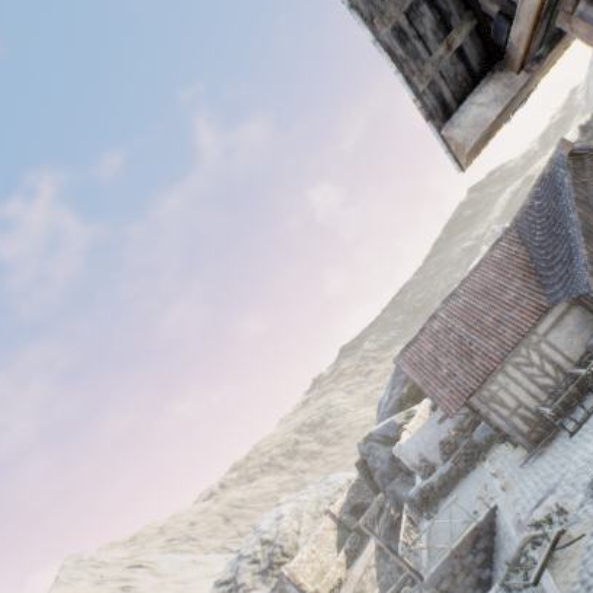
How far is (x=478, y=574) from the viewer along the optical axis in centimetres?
1503

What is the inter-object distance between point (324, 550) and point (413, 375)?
1790cm

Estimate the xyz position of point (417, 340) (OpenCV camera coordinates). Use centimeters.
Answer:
(535, 200, 1966)

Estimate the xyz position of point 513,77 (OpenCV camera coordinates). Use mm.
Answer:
(1522, -1502, 3193)

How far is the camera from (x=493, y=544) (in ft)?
49.3

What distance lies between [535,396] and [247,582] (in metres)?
29.0

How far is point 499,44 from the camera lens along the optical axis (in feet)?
10.4

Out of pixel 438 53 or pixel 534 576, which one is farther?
pixel 534 576

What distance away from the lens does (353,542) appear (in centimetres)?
3028

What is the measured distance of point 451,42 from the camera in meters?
3.08

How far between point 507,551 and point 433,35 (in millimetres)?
14188

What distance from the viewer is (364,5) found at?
2.82 meters

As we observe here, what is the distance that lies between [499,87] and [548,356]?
15.1 metres

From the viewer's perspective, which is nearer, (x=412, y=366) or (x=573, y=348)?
(x=573, y=348)

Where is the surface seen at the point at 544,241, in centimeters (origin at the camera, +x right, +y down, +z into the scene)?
(847, -180, 1515)

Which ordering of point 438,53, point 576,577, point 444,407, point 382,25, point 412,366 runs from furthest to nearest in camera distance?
point 412,366 → point 444,407 → point 576,577 → point 438,53 → point 382,25

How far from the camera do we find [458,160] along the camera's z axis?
3.50 metres

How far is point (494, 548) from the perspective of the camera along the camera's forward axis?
14.8 metres

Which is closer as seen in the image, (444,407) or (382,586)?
(444,407)

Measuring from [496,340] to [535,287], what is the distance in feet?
8.26

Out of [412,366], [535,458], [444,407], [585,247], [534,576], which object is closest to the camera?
[534,576]

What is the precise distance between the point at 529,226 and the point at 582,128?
772 inches

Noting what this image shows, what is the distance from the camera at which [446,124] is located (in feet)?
10.8
